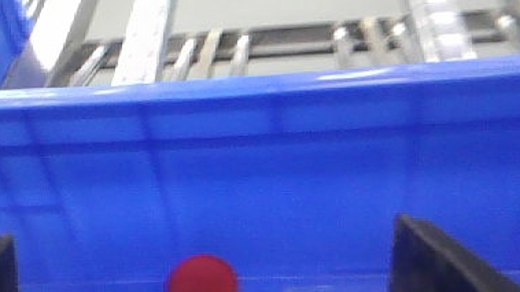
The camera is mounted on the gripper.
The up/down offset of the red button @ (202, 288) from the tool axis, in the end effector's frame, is 0.142 metres down.
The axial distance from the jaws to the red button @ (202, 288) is 0.187 metres.
